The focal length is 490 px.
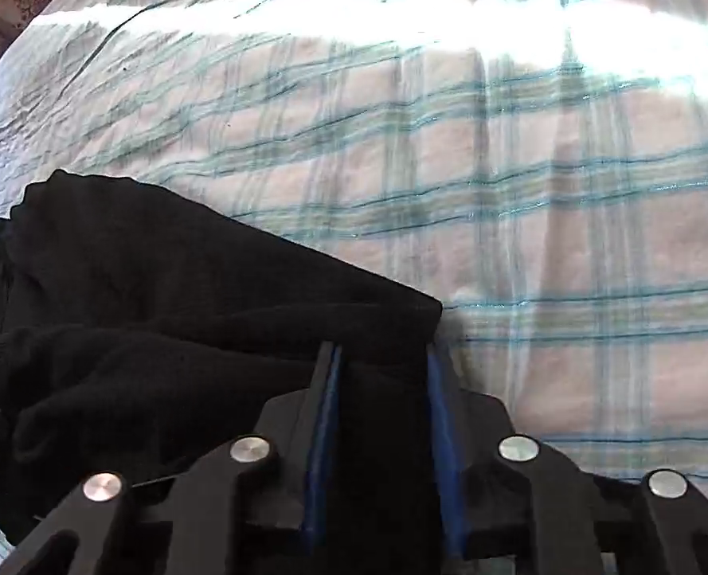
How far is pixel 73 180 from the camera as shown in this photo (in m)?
0.24

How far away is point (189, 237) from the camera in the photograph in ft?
0.60

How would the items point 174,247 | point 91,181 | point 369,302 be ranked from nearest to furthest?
1. point 369,302
2. point 174,247
3. point 91,181

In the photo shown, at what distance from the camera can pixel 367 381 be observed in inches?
4.67

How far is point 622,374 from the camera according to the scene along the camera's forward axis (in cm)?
10.0

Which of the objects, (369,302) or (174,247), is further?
(174,247)

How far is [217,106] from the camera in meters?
0.22

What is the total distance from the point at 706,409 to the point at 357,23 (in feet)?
0.60

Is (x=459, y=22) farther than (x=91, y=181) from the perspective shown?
No

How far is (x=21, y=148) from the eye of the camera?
1.393 ft

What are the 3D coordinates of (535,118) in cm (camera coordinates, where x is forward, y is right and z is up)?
(12.6, 5.1, 4.7)

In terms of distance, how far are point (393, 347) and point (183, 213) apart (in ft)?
0.37

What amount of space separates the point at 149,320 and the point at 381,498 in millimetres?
113

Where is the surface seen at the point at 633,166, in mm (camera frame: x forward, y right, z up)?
(106, 70, 29)

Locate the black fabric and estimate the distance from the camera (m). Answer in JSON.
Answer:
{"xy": [199, 295], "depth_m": 0.167}

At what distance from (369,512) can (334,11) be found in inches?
7.57

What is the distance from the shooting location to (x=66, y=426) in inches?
6.17

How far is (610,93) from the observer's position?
0.368 ft
